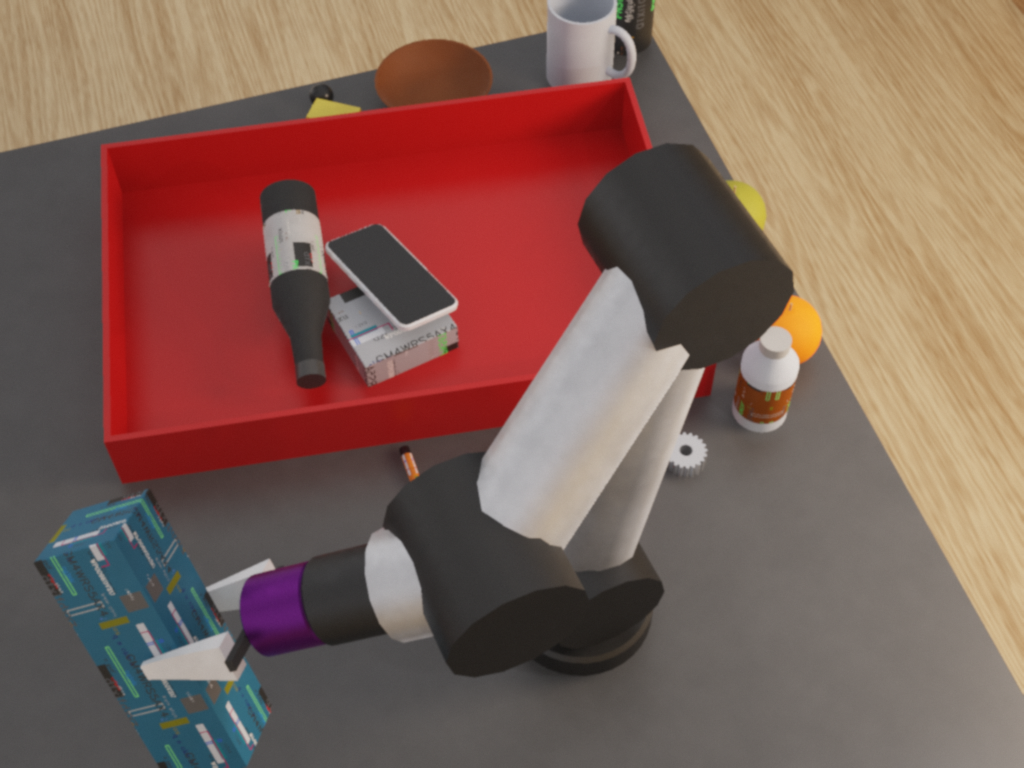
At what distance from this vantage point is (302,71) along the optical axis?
2778 millimetres

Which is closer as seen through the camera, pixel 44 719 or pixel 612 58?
pixel 44 719

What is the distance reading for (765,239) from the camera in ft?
2.989

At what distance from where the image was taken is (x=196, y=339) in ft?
4.922

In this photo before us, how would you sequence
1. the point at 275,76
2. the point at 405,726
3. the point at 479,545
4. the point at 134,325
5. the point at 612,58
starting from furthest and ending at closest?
the point at 275,76 → the point at 612,58 → the point at 134,325 → the point at 405,726 → the point at 479,545

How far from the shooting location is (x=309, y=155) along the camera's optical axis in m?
1.627

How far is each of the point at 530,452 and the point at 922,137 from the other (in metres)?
1.970

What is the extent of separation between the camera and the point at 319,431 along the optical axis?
4.550 feet

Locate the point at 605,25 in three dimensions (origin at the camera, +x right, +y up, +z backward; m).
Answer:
(0.108, 0.415, -1.636)

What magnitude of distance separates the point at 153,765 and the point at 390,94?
841 mm

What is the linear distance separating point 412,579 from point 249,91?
6.548 feet

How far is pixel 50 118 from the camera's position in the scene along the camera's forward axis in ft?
8.881

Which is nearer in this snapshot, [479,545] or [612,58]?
[479,545]

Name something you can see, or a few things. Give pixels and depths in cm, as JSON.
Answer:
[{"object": "phone", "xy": [391, 277], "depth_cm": 148.0}, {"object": "box", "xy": [383, 339], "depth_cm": 145.3}]

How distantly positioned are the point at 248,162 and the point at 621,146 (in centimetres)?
43.3

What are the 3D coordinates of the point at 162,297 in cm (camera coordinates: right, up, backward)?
(-37.9, 9.4, -153.4)

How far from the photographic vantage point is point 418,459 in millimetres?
1414

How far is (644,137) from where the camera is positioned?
1568 mm
